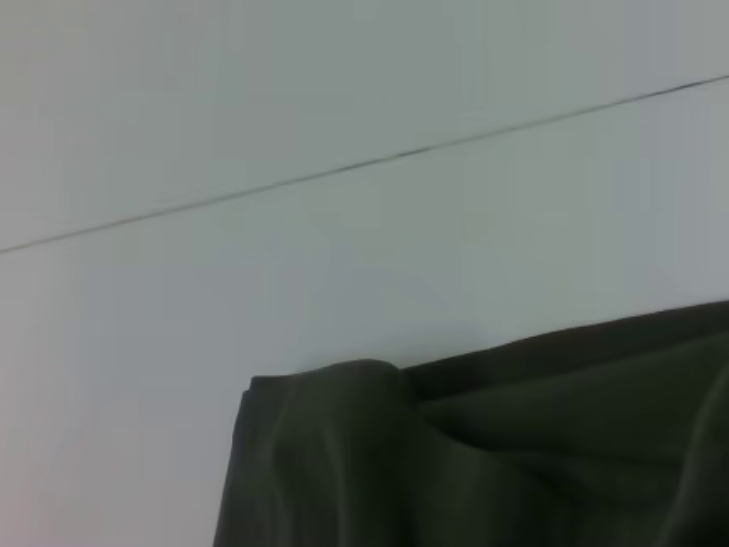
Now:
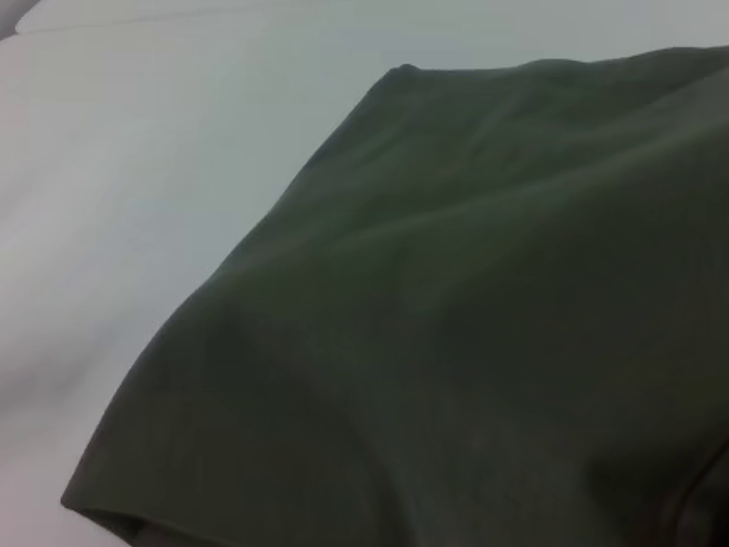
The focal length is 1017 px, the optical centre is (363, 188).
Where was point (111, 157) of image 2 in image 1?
out of view
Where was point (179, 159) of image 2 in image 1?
[44, 517]
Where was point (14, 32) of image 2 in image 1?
out of view
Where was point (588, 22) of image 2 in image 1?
[463, 256]
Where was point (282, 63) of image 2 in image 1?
[113, 341]
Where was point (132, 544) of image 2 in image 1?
out of view
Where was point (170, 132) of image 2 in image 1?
[17, 470]
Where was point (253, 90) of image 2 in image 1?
[94, 390]
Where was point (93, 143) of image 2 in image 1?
out of view
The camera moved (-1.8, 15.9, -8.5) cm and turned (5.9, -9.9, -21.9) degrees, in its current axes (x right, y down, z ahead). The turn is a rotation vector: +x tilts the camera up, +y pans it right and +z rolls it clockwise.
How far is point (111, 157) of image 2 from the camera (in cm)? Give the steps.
In image 1: out of view, so can't triangulate
Estimated depth: about 59.1 cm
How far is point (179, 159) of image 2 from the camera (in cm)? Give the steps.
In image 1: (44, 517)
Lens distortion: small
Corrected for the turn = (44, 517) rotated by (-5.9, 9.9, 21.9) degrees = (102, 505)
Disparity in y = 505 - 159 = 346 px
Pixels from centre = 505 - 188 = 317 px
Depth = (focal length * move down - pixels from centre * move ahead) / disparity = (1017 * 15.9 - 317 * (-8.5)) / 346 = (16170.3 - (-2694.5)) / 346 = 18864.8 / 346 = 54.5 cm
